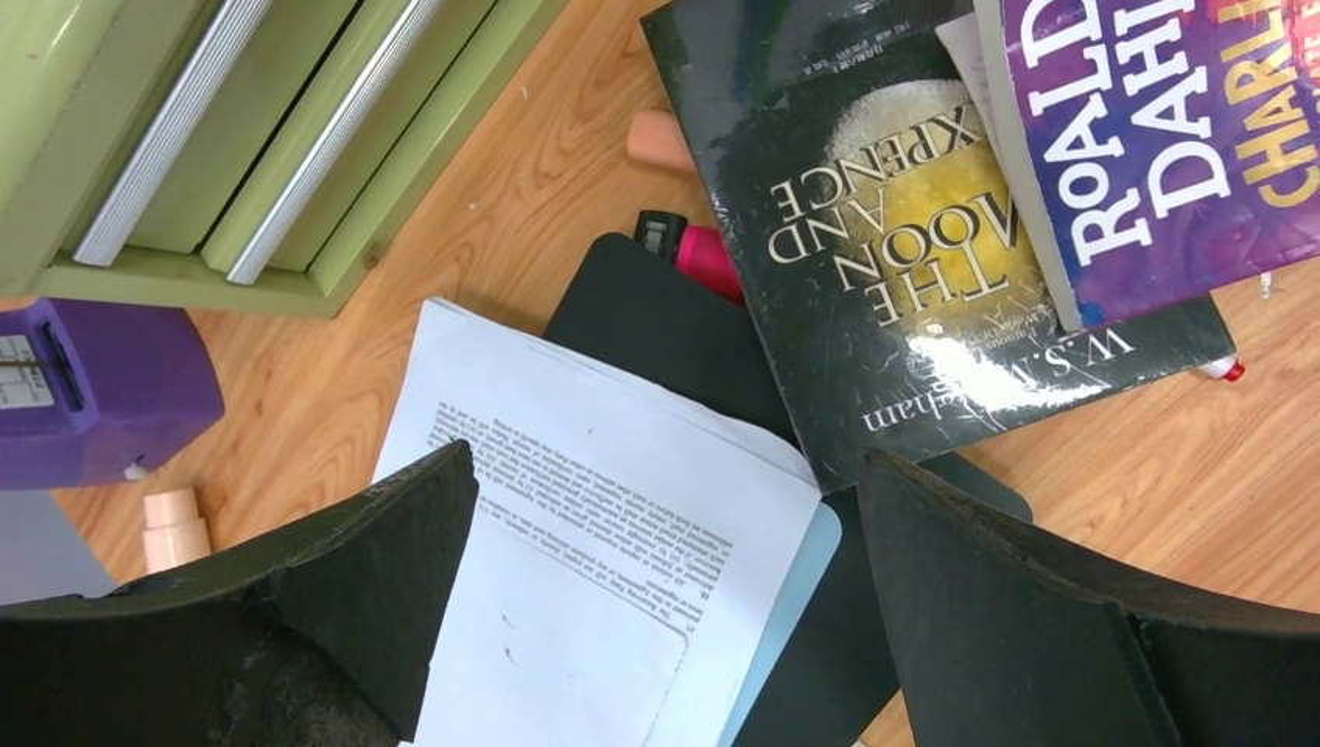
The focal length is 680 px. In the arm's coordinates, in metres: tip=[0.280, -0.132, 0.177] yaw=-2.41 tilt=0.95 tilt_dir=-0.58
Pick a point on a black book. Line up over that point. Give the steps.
Black book: pixel (923, 354)
Where the gripper would land: (782, 425)
Offset right in the image: about 0.055 m
Offset up in the image: about 0.030 m
Image right, in the arm's axes = (cos(yaw), sin(yaw)) = (cos(-2.41), sin(-2.41)) = (-0.744, -0.668)
Image up, in the arm's axes = (-sin(yaw), cos(yaw)) = (0.668, -0.744)
Move = offset right * image right + offset up * image up = 0.055 * (-0.744, -0.668) + 0.030 * (0.668, -0.744) = (-0.021, -0.059) m
Target = tip + move = (0.280, -0.132) + (-0.021, -0.059) = (0.259, -0.191) m
Length of the move = sqrt((-0.021)^2 + (-0.059)^2) = 0.063 m
Lined up before the move (within 0.02 m)? 0.063 >= 0.02, so no
